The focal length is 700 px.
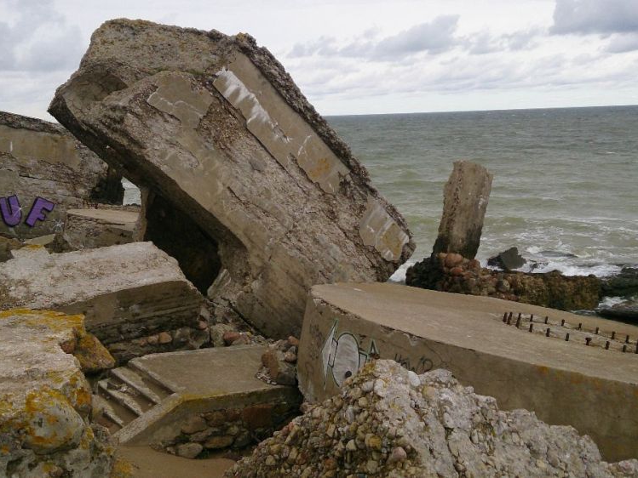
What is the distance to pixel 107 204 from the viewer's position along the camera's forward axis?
954cm

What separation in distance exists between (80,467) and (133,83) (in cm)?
419

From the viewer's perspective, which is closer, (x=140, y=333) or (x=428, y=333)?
(x=428, y=333)

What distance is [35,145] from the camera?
365 inches

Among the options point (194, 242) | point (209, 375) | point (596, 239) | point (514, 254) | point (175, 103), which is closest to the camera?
point (209, 375)

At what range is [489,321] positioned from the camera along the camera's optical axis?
4710 millimetres

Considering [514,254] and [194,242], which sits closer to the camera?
[194,242]

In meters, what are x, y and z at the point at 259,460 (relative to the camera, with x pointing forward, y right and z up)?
(2.60, -0.22, -0.83)

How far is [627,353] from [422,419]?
8.02 feet

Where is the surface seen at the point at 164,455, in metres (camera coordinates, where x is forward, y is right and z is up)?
(4.06, -0.90, -1.27)

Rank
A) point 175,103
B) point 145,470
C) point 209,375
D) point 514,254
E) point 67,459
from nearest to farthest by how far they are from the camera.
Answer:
point 67,459 → point 145,470 → point 209,375 → point 175,103 → point 514,254

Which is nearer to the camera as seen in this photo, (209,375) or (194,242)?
(209,375)

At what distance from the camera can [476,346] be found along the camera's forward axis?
368 cm

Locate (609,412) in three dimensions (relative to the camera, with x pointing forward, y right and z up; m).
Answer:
(3.25, 1.34, -0.80)

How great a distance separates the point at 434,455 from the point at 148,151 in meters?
4.06

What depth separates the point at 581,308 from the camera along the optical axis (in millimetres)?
9103

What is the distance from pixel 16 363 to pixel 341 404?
1.16 meters

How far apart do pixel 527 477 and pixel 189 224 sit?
507 centimetres

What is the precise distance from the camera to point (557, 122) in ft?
243

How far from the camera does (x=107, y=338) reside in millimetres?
4727

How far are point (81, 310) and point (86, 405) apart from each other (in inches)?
84.5

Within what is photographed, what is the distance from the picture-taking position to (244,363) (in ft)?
16.6

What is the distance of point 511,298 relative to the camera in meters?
8.01
